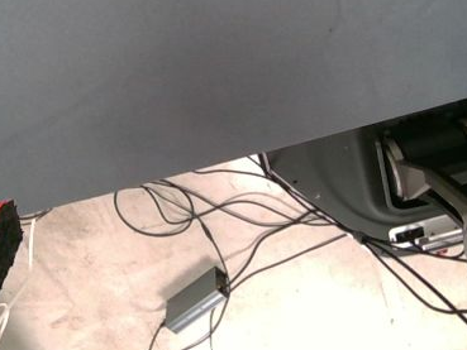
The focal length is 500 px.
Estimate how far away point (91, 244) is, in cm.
160.8
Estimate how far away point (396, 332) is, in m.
1.786
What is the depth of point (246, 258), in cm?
162.2
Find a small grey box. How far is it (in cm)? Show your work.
Location: (208, 289)
Edge pixels: (186, 287), (204, 312)
Apparent size = √((204 - 186)² + (312 - 287)²) = 31 px
Real size ≈ 10.6 cm
Depth = focal length × real size / apparent size = 500 × 10.6 / 31 = 171.0 cm
